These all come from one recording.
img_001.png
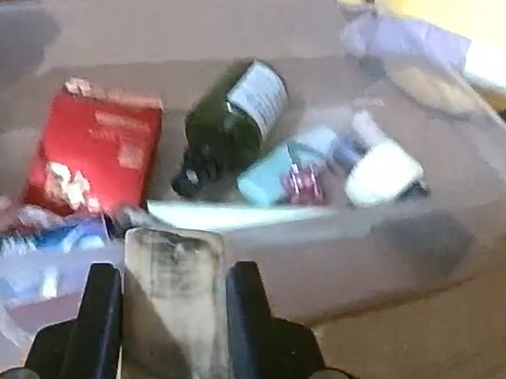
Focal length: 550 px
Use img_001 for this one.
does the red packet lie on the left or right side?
left
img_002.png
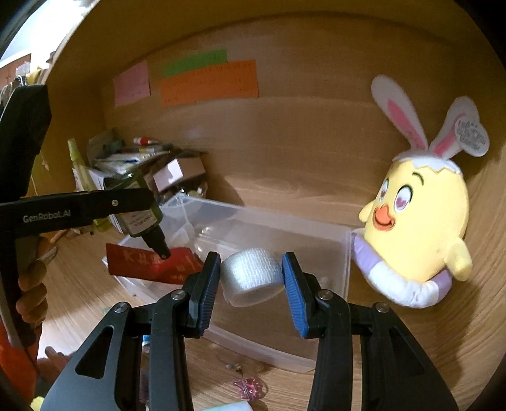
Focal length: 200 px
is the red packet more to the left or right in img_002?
left
